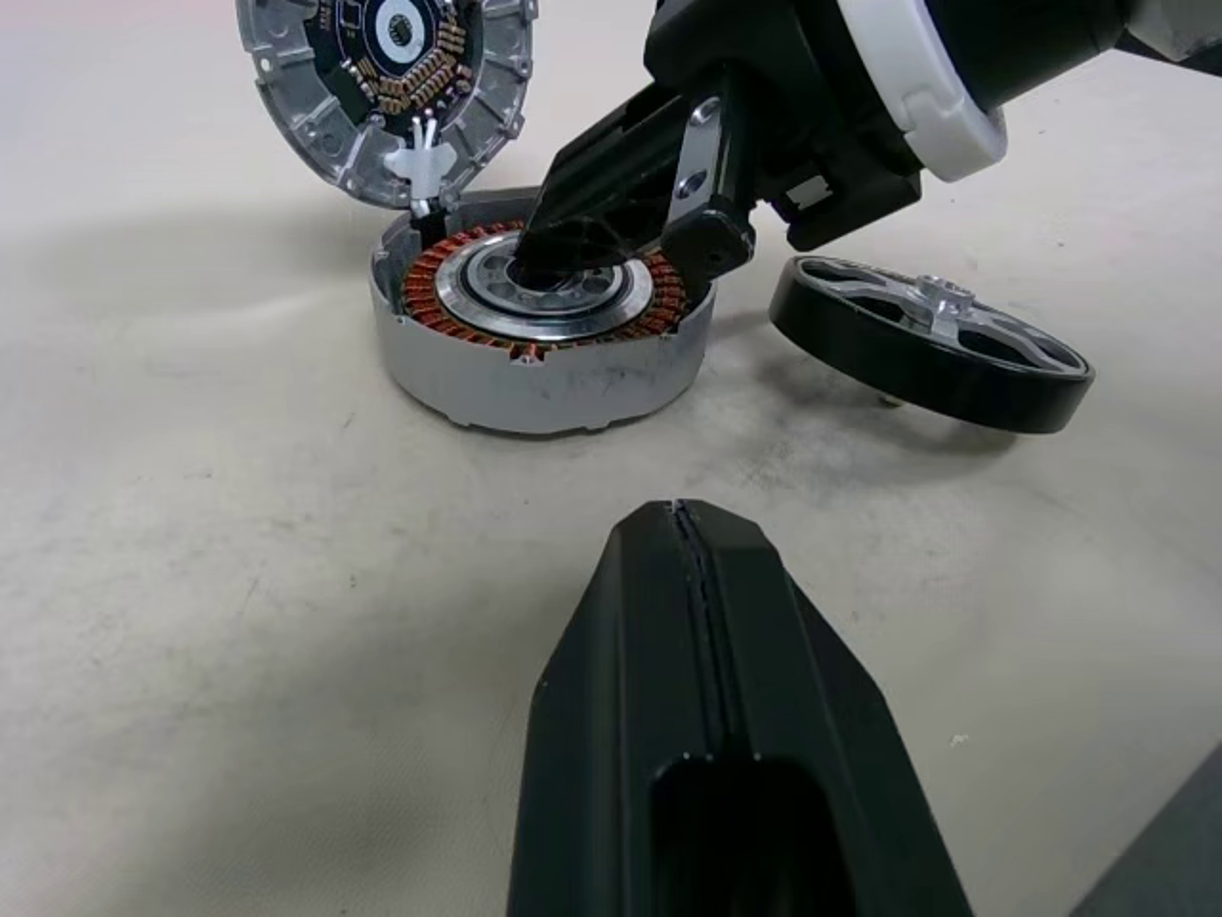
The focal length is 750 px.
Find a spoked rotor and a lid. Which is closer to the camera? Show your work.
Spoked rotor: at (930, 348), depth: about 16.6 cm
Lid: at (392, 79), depth: about 20.5 cm
Depths: 16.6 < 20.5
Answer: spoked rotor
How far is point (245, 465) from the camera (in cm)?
17.7
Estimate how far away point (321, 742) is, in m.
0.127
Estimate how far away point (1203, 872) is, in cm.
12.1
